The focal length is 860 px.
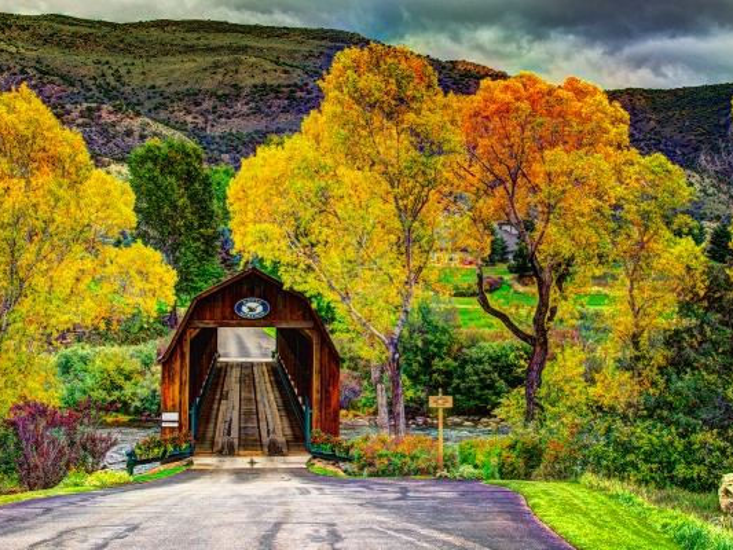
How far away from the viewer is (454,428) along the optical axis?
132 ft

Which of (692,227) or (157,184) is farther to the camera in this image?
(157,184)

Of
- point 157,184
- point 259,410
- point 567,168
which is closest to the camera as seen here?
point 567,168

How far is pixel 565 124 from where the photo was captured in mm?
30704

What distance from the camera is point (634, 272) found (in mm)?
29123

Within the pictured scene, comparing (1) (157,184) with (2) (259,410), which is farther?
(1) (157,184)

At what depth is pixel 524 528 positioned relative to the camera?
11622 mm

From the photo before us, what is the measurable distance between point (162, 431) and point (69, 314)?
7176 millimetres

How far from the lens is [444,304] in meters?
45.0

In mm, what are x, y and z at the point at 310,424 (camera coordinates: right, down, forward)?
(-1970, 5229, 30075)

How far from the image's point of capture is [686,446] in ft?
71.9

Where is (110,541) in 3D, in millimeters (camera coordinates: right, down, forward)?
(-3271, 3406, 11046)

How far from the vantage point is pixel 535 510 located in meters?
13.1

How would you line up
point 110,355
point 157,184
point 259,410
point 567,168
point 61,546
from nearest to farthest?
point 61,546 → point 567,168 → point 259,410 → point 110,355 → point 157,184

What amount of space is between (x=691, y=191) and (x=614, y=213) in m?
3.08

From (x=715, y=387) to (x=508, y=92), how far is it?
12918 mm

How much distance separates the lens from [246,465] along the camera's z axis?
26397 millimetres

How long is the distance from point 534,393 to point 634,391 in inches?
213

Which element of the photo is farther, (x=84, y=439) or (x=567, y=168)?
(x=567, y=168)

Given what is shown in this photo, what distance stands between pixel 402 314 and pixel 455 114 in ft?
23.7

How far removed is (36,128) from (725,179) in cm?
2200

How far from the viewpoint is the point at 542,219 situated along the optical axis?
29.8 m

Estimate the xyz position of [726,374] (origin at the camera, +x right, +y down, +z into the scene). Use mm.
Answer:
(9685, 2679, 22780)
